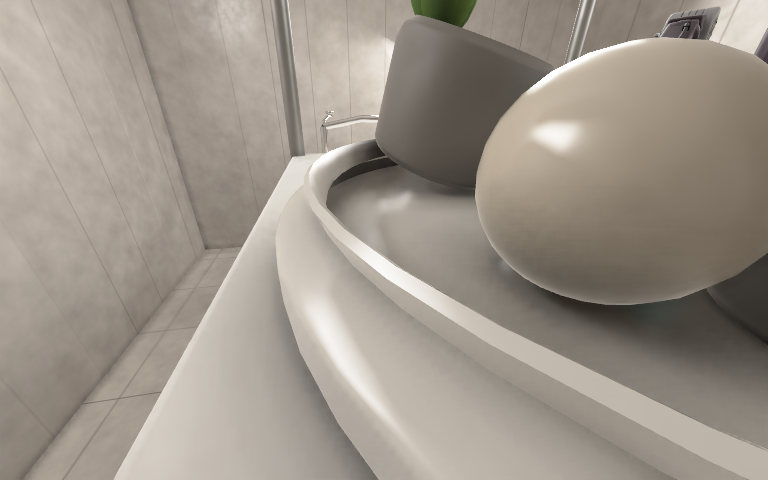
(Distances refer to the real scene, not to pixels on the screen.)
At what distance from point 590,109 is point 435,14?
25.5 centimetres

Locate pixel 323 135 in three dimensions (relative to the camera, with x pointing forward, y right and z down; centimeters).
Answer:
(144.2, -31.7, -54.7)

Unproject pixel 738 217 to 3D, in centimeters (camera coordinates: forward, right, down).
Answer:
(6.0, 7.8, -0.5)

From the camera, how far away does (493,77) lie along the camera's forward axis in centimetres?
17.1

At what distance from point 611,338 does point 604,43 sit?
10.470 ft

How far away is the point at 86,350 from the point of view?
4.418 ft

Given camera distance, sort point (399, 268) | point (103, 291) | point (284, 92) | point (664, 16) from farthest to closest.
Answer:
point (664, 16), point (103, 291), point (284, 92), point (399, 268)

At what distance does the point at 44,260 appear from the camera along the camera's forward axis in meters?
1.184

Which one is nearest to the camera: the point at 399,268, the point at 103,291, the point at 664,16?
the point at 399,268

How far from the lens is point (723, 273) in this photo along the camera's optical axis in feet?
0.229

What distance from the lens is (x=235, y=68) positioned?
2.091 meters

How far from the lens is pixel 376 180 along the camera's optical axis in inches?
10.50

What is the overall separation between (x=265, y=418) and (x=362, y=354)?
0.132 ft

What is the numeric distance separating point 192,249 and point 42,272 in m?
1.273

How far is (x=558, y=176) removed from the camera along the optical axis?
2.85 inches

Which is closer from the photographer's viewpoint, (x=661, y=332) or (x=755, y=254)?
(x=755, y=254)

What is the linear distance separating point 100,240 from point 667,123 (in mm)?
2122

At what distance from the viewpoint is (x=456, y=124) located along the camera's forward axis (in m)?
0.191

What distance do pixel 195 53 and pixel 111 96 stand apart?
68.0cm

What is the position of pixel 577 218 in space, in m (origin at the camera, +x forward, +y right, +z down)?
(0.071, 0.050, -0.006)

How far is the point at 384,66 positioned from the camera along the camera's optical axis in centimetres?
227.4

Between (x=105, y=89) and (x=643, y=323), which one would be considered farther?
(x=105, y=89)

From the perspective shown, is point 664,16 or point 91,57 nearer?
point 91,57
